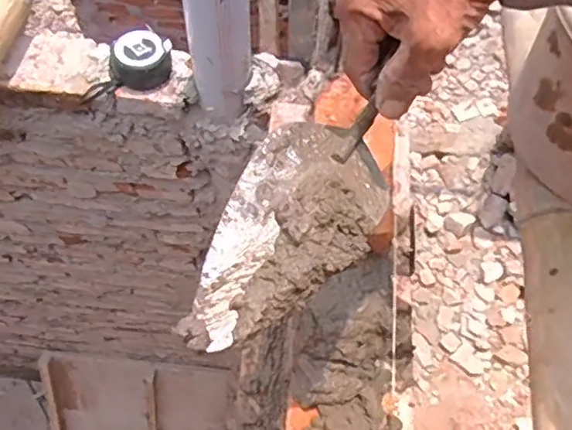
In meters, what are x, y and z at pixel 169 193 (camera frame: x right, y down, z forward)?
(-0.201, -0.037, 1.032)

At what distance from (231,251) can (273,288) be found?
37mm

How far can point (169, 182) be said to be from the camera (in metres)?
0.994

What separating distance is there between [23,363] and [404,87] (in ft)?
8.247

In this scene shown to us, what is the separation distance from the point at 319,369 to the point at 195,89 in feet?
1.434

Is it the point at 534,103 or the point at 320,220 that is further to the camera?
the point at 534,103

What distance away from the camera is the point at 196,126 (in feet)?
2.813

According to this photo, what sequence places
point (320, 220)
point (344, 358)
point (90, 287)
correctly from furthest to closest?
point (90, 287) → point (344, 358) → point (320, 220)

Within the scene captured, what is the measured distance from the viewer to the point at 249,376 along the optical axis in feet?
2.040

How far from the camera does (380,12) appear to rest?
352 millimetres

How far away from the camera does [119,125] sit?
0.860 m

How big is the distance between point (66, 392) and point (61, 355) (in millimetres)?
206

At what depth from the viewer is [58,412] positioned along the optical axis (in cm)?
247.4

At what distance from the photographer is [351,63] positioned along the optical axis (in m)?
0.390

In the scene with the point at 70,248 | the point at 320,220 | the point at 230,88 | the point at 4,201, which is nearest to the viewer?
the point at 320,220

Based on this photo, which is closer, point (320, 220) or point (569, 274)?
point (320, 220)

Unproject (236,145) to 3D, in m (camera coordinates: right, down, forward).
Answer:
(-0.072, -0.102, 0.870)

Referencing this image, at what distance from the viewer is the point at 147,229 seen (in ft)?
3.910

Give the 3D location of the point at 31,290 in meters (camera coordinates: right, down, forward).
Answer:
(-0.694, 0.205, 1.631)

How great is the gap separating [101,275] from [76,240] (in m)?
0.232

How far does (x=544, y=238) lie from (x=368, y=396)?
0.229 metres

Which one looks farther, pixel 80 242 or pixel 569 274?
pixel 80 242

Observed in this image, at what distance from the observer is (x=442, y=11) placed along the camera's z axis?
32.9 centimetres
